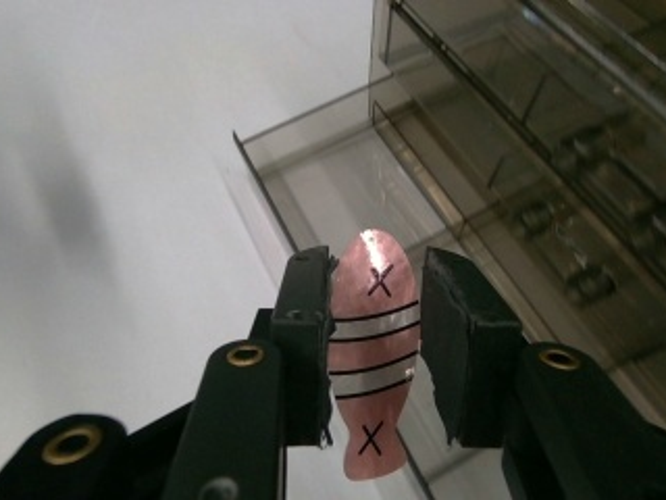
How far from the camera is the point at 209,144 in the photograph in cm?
22.8

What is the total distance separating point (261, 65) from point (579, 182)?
0.19 metres

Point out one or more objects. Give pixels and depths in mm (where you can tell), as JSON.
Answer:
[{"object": "smoked clear plastic drawer cabinet", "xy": [556, 196]}, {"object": "pink fish-shaped lure", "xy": [369, 353], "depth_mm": 90}]

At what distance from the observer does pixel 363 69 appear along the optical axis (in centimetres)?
24.9

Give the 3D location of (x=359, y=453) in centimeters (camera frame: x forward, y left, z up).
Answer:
(8.6, -0.5, -3.9)

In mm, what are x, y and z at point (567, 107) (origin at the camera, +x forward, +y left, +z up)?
(121, -63, 38)

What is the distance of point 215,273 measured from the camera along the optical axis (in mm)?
195

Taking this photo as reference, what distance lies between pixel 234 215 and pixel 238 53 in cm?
11.0

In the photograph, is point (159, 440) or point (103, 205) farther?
point (103, 205)

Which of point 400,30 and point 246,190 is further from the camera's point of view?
point 246,190

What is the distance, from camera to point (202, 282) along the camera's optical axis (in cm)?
19.3

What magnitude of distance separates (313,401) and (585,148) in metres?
0.10

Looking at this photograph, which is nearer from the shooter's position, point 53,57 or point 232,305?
point 232,305

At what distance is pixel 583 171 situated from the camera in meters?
0.12

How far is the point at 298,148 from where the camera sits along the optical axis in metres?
0.21

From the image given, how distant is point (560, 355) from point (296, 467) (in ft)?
0.39

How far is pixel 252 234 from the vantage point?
20.3 cm

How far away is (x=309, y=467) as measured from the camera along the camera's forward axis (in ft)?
0.52
